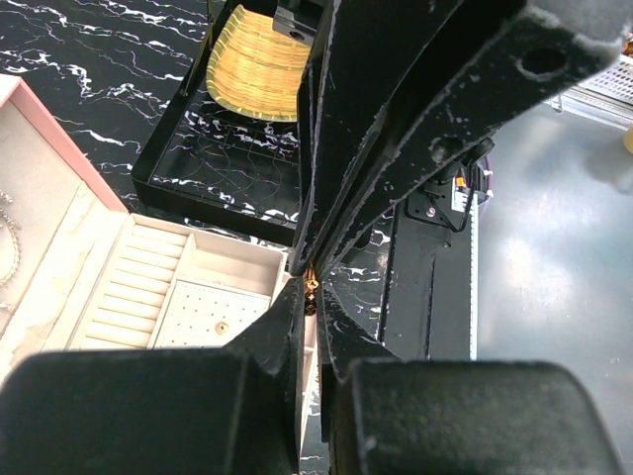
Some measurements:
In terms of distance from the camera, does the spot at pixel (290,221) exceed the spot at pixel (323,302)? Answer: yes
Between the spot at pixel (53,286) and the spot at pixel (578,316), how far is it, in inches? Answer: roughly 25.9 inches
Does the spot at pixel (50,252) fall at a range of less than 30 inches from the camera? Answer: yes
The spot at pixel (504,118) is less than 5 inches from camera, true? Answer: yes
